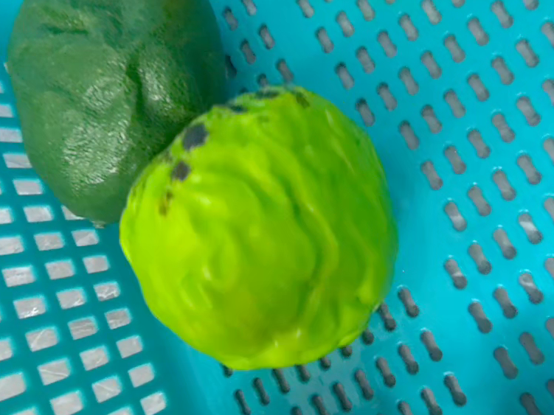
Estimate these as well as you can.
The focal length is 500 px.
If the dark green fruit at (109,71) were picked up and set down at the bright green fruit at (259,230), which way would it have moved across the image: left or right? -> right
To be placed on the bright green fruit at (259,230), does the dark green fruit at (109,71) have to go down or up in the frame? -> down
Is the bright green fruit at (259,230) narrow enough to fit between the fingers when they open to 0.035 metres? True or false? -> False
